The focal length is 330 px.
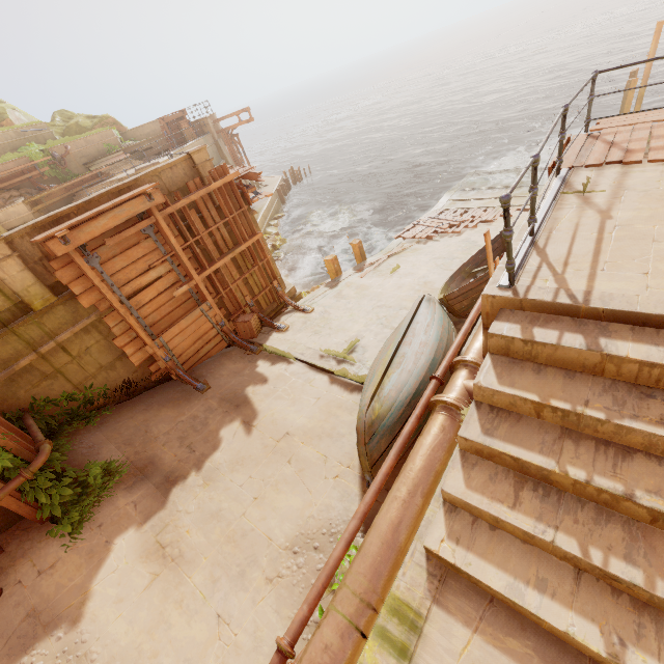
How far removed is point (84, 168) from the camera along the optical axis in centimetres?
2317

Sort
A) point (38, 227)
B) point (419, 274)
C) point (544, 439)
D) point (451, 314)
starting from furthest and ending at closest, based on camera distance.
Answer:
point (419, 274) → point (451, 314) → point (38, 227) → point (544, 439)

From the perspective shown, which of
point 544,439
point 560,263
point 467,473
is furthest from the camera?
point 560,263

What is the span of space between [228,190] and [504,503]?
10142 millimetres

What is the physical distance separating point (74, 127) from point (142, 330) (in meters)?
30.1

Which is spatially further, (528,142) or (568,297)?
(528,142)

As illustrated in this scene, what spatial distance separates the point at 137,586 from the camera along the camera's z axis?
17.2 ft

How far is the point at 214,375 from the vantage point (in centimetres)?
923

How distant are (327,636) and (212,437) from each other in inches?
191

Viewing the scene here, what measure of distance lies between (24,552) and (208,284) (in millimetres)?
6905

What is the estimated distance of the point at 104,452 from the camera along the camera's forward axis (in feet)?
23.9

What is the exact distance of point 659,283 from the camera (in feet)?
10.0

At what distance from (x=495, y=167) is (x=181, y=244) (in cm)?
2403

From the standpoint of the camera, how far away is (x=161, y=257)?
28.5 ft

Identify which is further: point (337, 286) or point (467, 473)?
point (337, 286)

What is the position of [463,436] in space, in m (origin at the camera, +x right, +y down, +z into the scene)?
(1.28, 1.02, 3.24)

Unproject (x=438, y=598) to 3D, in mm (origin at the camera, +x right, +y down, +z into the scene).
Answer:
(932, 2333, 2910)

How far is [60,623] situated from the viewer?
495 centimetres

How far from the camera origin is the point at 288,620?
4531mm

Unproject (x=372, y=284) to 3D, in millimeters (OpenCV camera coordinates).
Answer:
(1552, -1787, 12570)

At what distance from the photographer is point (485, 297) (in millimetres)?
3686

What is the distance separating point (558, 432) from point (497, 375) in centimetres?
70

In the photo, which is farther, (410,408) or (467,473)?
(410,408)
